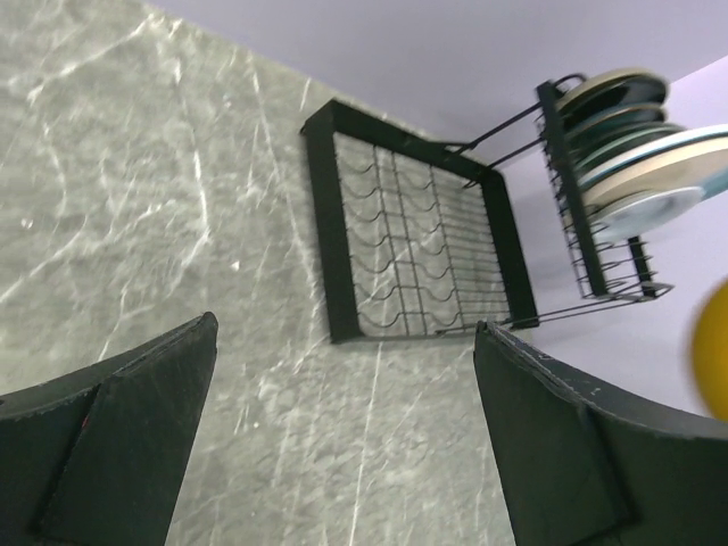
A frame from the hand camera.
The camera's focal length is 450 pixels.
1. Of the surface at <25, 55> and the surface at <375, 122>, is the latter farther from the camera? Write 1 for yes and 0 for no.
1
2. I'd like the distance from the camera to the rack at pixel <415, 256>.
637 millimetres
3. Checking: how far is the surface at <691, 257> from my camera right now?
702 millimetres
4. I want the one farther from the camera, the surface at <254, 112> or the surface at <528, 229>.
the surface at <528, 229>
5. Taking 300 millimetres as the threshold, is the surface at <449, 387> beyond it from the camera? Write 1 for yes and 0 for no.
1
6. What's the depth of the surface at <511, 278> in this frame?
764 millimetres
